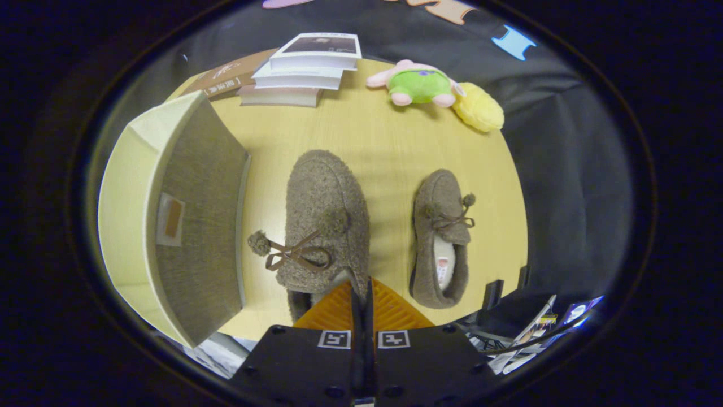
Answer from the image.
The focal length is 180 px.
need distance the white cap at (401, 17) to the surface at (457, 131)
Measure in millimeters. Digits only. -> not in frame
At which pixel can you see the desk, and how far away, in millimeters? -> (390, 147), 319 mm
